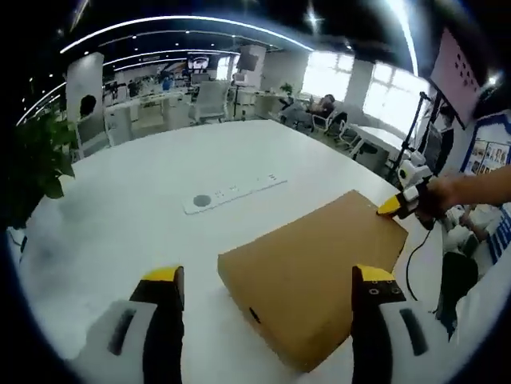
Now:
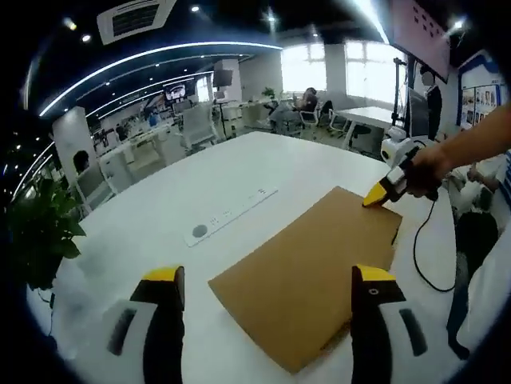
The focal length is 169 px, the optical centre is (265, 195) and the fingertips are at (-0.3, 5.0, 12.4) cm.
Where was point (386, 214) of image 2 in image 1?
[394, 227]
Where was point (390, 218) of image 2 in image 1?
[395, 232]
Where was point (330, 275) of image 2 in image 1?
[334, 275]
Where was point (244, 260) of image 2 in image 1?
[253, 243]
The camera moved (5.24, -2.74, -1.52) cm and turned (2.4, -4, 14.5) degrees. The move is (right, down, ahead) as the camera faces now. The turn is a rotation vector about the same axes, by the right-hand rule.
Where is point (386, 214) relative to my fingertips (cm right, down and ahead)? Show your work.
Same point in image 1: (394, 227)
Lens distortion: too large to triangulate
Depth ≈ 24.5 cm
Right of the camera ≈ 21.9 cm
Down from the camera ≈ 3.4 cm
From the fingertips = (right, down, depth) - fingertips = (21.9, 3.4, 24.5) - (-0.3, 5.0, 12.4) = (22.2, -1.6, 12.1) cm
Would the fingertips close on that exact spot? no
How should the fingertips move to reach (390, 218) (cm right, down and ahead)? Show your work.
Same point in image 1: (395, 232)
Lens distortion: too large to triangulate
Depth ≈ 23.5 cm
Right of the camera ≈ 21.9 cm
Down from the camera ≈ 4.0 cm
From the fingertips = (right, down, depth) - fingertips = (21.9, 4.0, 23.5) - (-0.3, 5.0, 12.4) = (22.2, -1.0, 11.1) cm
Would the fingertips close on that exact spot? no
